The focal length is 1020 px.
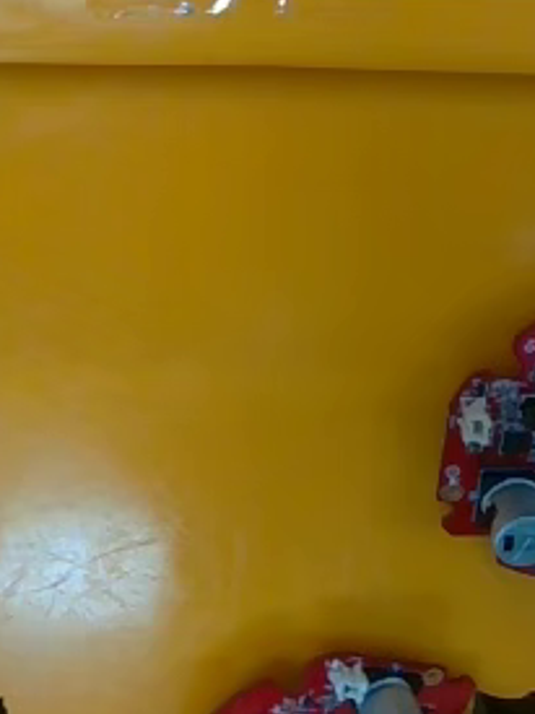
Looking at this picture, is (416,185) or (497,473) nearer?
(416,185)

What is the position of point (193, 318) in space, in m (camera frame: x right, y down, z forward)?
(-0.018, -0.010, 0.247)

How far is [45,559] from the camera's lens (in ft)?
0.910

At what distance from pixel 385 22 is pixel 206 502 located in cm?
14.9

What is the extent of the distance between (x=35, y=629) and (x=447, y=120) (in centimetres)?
17.6

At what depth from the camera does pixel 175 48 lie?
0.158 metres

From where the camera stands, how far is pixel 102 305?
245 millimetres

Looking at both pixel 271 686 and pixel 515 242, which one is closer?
pixel 515 242

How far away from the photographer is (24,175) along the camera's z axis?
23.0cm

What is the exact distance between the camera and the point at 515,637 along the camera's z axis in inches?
11.58

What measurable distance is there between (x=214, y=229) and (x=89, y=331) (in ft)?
0.131

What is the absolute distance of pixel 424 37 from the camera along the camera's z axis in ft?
0.519

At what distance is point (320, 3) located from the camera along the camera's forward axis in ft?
0.510

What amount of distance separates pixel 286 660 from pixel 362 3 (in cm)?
19.7

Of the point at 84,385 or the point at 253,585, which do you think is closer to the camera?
the point at 84,385

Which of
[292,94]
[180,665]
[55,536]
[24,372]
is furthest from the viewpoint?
[180,665]

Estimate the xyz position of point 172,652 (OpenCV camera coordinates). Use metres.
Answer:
(-0.026, 0.081, 0.292)

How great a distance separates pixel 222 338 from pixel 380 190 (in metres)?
0.053

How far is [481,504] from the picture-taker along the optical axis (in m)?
0.263

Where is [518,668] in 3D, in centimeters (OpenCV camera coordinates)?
(7.1, 8.7, 30.0)

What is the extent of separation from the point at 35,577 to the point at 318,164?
136 mm

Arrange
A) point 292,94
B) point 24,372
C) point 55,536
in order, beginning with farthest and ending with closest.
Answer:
point 55,536
point 24,372
point 292,94

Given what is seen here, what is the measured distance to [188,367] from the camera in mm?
253
